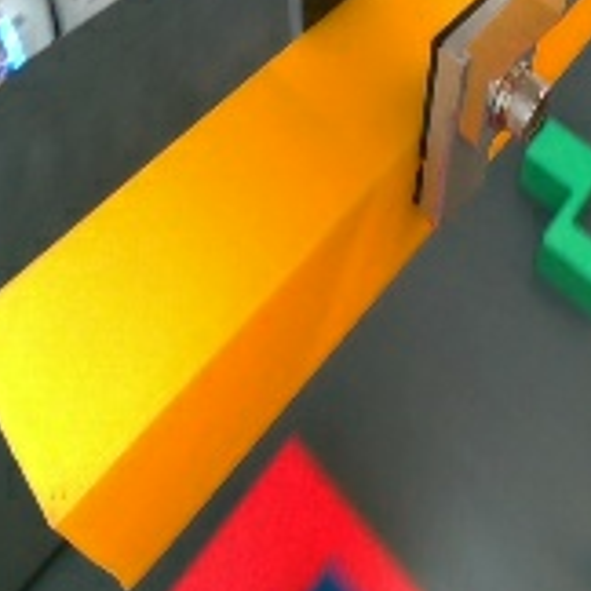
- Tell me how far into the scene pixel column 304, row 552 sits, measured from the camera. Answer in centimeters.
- 33.7 centimeters
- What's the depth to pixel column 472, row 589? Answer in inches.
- 14.7 inches
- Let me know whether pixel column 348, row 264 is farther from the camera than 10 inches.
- no
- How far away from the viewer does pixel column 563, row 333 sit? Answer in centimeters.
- 44.5 centimeters
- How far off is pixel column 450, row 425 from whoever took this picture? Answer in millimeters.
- 421 millimeters
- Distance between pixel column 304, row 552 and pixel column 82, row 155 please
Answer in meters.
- 0.239 meters
